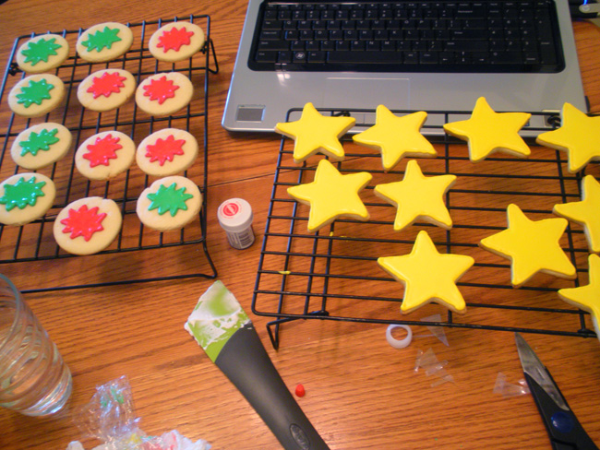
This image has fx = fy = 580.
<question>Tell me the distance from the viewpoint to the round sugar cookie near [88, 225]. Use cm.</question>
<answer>Approximately 53.8cm.</answer>
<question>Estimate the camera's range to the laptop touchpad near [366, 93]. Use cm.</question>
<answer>Approximately 62.3cm.</answer>
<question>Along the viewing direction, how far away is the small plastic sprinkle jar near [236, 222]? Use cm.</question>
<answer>Approximately 53.2cm.</answer>
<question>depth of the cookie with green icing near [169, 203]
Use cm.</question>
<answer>Approximately 53.7cm.</answer>
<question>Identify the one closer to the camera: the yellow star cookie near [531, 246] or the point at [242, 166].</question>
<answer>The yellow star cookie near [531, 246].</answer>
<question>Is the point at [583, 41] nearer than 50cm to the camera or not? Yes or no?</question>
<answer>No.</answer>
